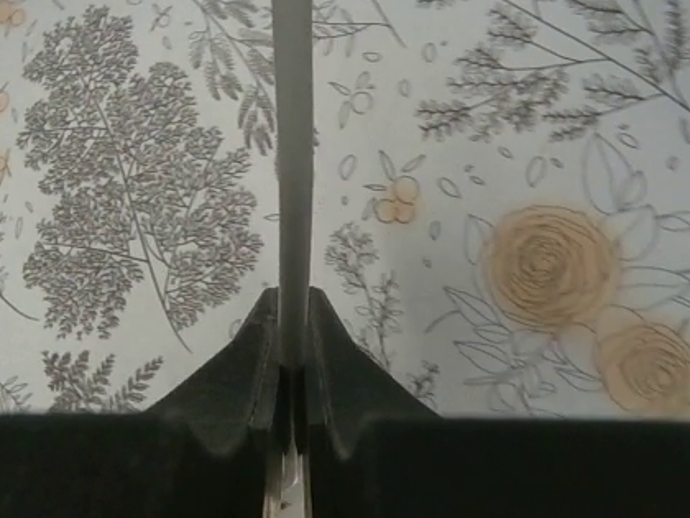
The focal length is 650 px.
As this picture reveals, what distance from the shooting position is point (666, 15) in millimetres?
206

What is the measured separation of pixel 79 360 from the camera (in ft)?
0.805

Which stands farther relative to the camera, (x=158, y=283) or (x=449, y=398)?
(x=158, y=283)

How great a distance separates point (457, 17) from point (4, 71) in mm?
204

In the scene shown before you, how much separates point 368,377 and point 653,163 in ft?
0.485

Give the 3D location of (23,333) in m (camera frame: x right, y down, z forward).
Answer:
(-0.130, 0.030, 0.254)

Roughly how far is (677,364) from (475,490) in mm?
182

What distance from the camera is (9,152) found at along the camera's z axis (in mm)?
273

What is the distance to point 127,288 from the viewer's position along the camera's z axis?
9.62 inches

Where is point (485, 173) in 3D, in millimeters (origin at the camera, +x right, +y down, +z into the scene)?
(46, -28, 214)

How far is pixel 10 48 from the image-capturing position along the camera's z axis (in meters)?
0.283

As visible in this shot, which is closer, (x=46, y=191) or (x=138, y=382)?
(x=138, y=382)

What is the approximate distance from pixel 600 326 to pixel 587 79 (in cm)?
7.9

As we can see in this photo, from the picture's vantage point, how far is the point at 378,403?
82 millimetres

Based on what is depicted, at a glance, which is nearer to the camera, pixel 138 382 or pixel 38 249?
pixel 138 382

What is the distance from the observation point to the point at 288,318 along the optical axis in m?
0.120

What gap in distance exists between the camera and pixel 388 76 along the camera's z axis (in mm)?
229
